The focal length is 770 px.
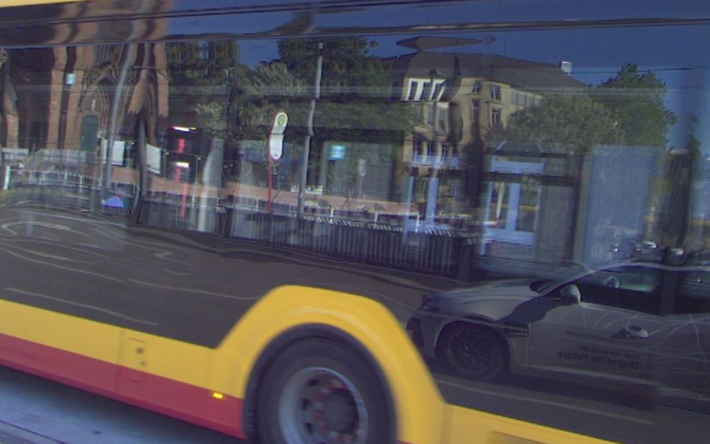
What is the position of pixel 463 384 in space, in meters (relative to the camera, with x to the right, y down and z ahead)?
(0.57, 0.83, 4.11)

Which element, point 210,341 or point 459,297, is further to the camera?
point 210,341

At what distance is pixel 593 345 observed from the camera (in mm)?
3842

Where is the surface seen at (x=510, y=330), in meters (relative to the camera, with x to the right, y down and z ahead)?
(0.80, 0.54, 4.05)

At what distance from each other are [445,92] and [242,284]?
1.69 m

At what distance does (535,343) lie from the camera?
13.2 feet

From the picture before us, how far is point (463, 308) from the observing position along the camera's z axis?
4.21 meters

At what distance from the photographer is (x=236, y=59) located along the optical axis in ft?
16.4

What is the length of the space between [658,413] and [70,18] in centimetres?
478

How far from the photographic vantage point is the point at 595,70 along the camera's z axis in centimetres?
398

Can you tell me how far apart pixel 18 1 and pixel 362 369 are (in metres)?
4.02

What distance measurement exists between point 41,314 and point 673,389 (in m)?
4.41

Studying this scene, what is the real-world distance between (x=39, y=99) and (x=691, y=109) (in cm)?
572

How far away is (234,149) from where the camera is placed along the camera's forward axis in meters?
4.96

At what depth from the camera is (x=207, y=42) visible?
5.09 metres

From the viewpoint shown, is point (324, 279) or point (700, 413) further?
point (324, 279)

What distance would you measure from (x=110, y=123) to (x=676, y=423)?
19.4 ft

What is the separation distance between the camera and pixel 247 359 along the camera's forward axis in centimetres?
482

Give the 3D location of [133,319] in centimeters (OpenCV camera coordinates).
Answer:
(-155, 66, 529)

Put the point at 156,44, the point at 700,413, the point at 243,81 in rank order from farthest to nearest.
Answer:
the point at 156,44
the point at 243,81
the point at 700,413

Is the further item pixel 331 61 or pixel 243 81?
pixel 243 81

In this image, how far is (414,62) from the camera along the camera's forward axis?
14.4 ft

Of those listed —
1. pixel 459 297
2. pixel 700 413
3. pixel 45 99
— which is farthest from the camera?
pixel 45 99
